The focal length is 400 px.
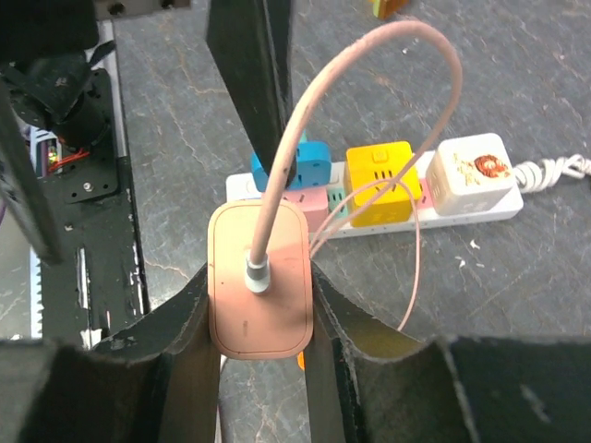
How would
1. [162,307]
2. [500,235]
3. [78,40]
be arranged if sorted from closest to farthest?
[162,307] < [78,40] < [500,235]

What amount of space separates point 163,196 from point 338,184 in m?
0.207

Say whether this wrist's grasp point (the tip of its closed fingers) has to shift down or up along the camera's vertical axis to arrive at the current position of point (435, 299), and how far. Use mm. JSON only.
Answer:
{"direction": "down", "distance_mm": 61}

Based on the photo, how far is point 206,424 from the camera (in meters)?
0.094

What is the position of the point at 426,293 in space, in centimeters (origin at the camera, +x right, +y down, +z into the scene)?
(13.1, 7.3, 41.4)

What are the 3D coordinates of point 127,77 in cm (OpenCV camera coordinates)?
(-23.3, -19.9, 53.7)

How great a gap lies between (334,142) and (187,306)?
16.12 inches

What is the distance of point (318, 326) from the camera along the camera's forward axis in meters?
0.094

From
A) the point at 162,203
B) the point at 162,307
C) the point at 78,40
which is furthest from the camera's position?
the point at 162,203

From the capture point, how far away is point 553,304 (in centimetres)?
40.4

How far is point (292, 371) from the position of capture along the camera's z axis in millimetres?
391

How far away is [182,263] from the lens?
0.436 m

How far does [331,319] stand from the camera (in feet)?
0.296

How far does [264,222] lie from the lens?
9.2 cm

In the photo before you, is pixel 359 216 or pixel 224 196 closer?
pixel 359 216

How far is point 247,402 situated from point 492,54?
50.1 centimetres

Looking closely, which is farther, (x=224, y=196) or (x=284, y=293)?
(x=224, y=196)

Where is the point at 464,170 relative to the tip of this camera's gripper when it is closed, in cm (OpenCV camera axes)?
(16.0, -6.2, 21.4)

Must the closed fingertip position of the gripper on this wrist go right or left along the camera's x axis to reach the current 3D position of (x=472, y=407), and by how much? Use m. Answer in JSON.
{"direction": "right", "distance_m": 0.026}

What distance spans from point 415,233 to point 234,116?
261 mm

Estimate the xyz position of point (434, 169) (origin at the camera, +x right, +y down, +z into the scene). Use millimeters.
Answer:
(133, -50, 394)

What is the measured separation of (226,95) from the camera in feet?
1.693

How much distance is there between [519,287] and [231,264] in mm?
391

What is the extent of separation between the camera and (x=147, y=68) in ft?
1.775

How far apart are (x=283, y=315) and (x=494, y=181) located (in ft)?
1.027

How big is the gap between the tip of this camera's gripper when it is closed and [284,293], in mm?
45

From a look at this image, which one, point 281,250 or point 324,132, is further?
point 324,132
